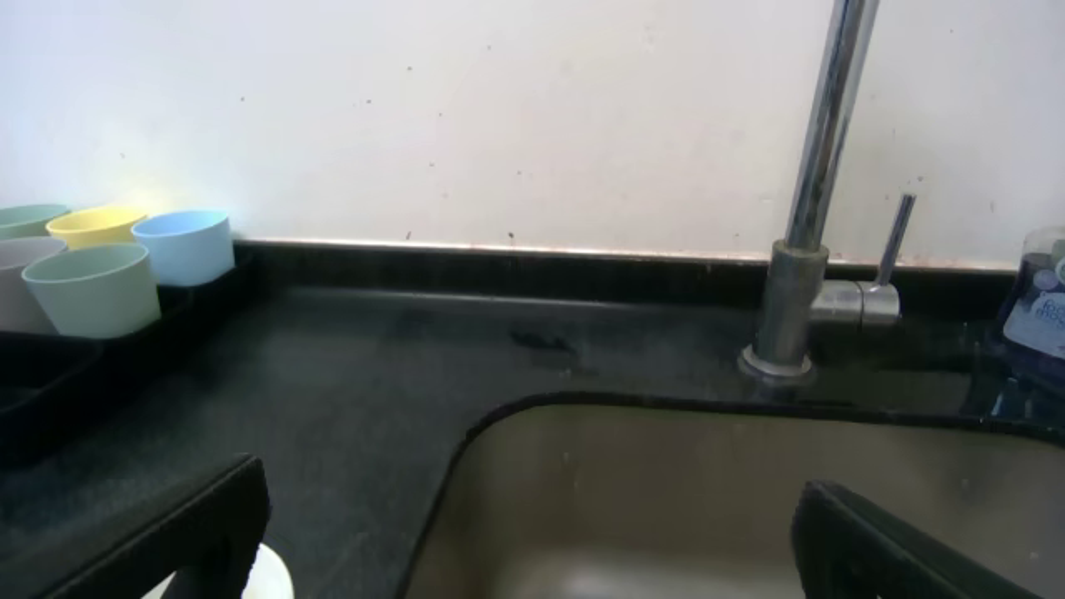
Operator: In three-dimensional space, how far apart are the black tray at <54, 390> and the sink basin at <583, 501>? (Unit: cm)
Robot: About 36.2 cm.
